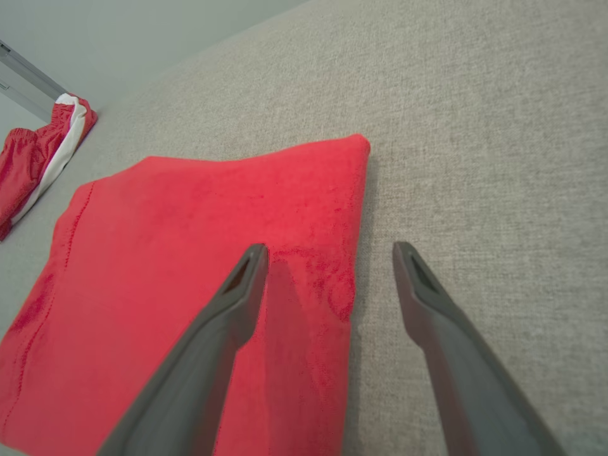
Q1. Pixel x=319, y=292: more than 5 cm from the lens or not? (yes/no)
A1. yes

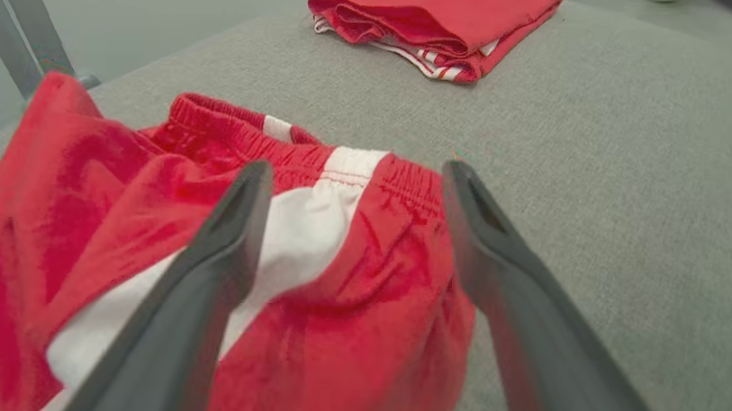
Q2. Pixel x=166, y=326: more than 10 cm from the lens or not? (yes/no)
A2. no

